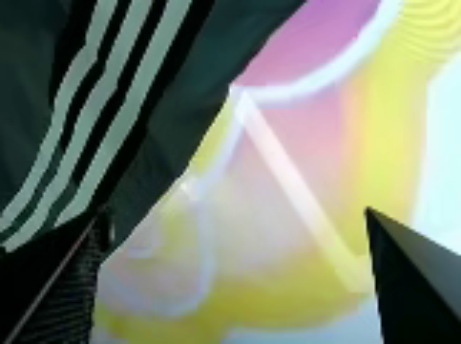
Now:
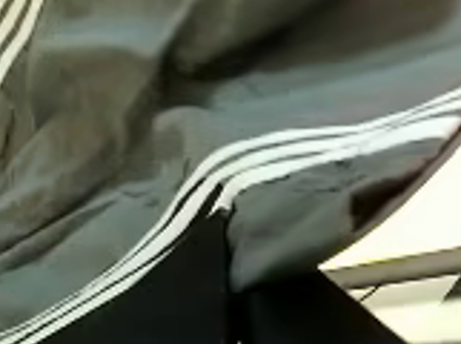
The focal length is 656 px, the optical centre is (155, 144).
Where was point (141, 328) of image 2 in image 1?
on the gripper
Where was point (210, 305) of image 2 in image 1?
on the gripper
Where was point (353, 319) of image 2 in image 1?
on the gripper
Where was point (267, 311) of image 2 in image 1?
on the gripper
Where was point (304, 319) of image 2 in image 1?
on the gripper
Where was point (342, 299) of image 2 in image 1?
on the gripper
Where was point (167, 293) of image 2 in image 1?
on the gripper
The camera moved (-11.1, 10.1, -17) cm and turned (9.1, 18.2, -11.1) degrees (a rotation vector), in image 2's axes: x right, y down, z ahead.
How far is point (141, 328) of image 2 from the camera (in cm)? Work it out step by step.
Match in image 1: it moves with the camera, so can't triangulate
Estimated depth ≈ 10.3 cm
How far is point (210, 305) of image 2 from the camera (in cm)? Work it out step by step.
Match in image 1: it moves with the camera, so can't triangulate
Estimated depth ≈ 11.3 cm
